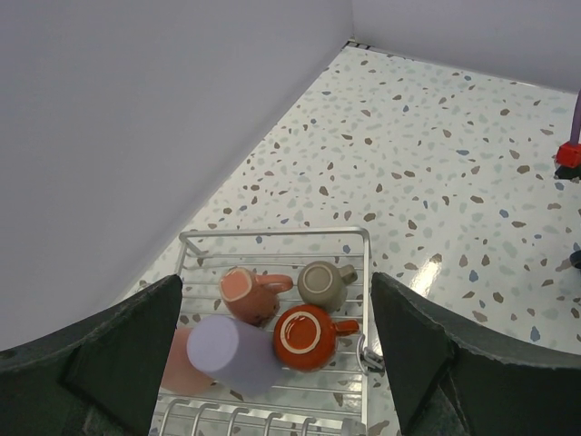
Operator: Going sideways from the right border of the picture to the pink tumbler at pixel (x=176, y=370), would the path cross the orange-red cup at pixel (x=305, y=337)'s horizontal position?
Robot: yes
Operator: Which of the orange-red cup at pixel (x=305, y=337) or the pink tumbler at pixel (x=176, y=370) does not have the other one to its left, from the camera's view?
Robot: the pink tumbler
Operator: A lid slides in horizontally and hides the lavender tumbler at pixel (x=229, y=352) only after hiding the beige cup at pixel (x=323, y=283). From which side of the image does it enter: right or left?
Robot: right
